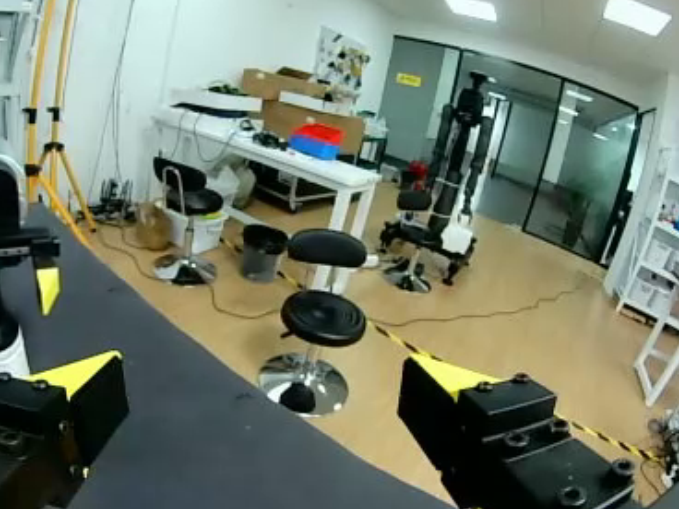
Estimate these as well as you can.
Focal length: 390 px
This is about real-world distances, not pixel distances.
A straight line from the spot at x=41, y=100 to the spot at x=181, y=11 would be 1.3 m long.
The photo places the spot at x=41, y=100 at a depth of 1.6 m.
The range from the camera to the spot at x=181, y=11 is 2.3 m.
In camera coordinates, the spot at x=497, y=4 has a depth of 3.2 m.
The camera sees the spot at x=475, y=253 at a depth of 3.7 m.
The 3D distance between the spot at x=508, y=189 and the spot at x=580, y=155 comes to 1.2 m.
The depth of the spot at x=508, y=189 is 5.0 m.
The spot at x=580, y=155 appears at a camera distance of 4.4 m.
